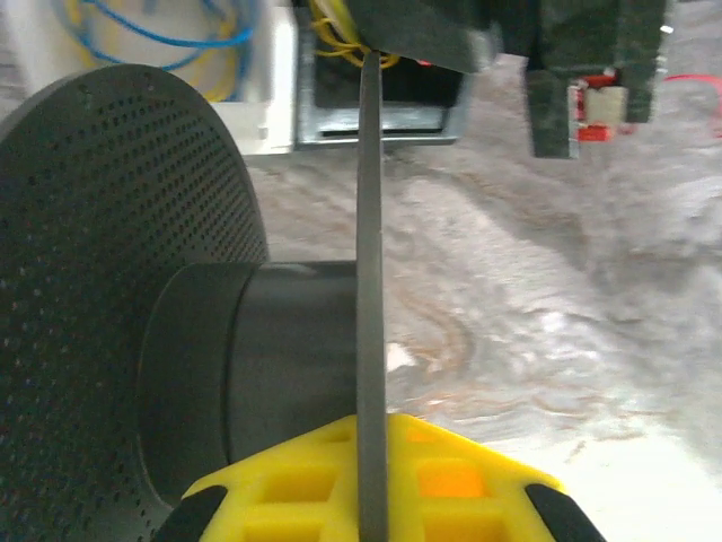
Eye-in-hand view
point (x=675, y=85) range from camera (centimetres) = 48
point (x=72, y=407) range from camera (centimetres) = 9
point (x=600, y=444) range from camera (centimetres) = 32
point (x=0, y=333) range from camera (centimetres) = 8
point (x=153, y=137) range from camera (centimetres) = 12
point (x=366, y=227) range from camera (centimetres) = 7
